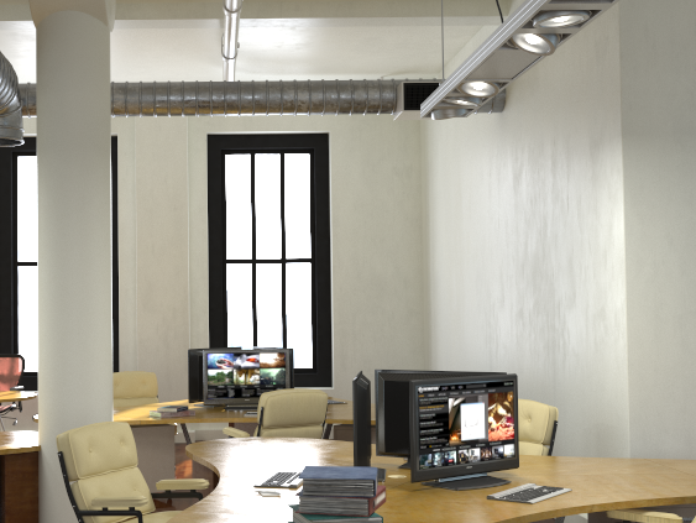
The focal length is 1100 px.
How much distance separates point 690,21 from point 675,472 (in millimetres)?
3085

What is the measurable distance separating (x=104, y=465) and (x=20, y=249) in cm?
1482

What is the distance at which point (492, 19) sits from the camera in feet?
33.7

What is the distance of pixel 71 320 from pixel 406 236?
7.54 meters

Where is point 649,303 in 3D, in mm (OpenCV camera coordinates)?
(1950, 277, 7451)

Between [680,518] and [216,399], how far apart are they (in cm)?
540

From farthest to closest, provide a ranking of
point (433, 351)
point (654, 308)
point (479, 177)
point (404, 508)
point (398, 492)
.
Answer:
point (433, 351), point (479, 177), point (654, 308), point (398, 492), point (404, 508)

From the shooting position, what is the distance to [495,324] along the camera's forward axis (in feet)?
35.2

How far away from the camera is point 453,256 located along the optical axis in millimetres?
12517

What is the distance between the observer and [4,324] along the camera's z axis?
13.8m

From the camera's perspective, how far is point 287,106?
10.1 m

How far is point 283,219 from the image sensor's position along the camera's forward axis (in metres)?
14.4

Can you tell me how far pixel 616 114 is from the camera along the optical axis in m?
7.58

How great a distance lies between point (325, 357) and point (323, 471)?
9.67 metres

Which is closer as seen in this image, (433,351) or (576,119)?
(576,119)

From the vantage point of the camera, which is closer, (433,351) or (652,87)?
(652,87)

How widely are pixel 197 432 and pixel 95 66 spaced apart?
7.29 meters

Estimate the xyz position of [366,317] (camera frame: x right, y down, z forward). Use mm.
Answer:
(221, 716, 14191)

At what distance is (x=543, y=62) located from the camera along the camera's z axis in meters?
9.16

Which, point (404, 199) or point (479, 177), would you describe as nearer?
point (479, 177)

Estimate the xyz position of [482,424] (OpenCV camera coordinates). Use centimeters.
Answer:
(69, 85, 585)

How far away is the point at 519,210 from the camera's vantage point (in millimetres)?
9863

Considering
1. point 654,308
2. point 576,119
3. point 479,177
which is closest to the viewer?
point 654,308
